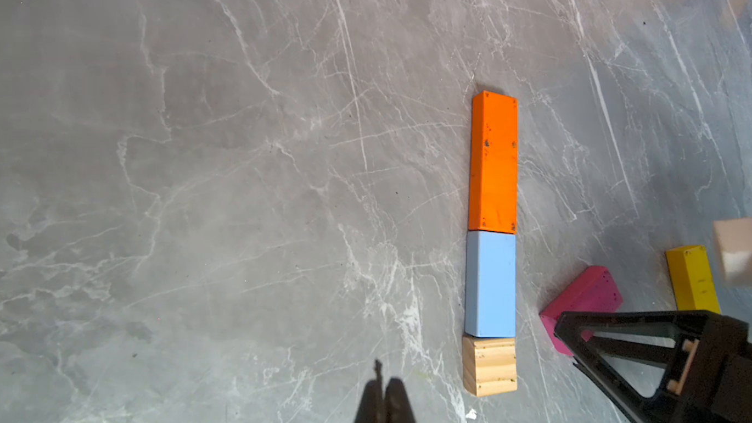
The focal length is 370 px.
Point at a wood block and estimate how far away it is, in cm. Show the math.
Location: (488, 355)
Edge pixels: (463, 366), (515, 364)
Size in pixels = √((515 - 463)² + (366 - 364)²) = 52 px
Physical size ≈ 3.3 cm
Distance = focal length × physical size / size in pixels = 370 × 3.3 / 52 = 23.5 cm
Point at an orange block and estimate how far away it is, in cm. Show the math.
Location: (495, 110)
Edge pixels: (492, 231), (495, 93)
Size in pixels = √((495 - 492)² + (231 - 93)²) = 138 px
Physical size ≈ 8.8 cm
Distance = focal length × physical size / size in pixels = 370 × 8.8 / 138 = 23.6 cm
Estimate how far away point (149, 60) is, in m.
0.19
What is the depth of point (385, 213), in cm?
22.7
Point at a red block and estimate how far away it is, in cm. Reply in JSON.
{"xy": [590, 295], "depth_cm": 25.7}
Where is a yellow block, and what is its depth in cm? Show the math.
Location: (689, 261)
Edge pixels: (672, 286), (711, 277)
Size in pixels = √((711 - 672)² + (286 - 277)²) = 40 px
Physical size ≈ 3.2 cm
Distance = focal length × physical size / size in pixels = 370 × 3.2 / 40 = 29.6 cm
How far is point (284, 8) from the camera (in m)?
0.22
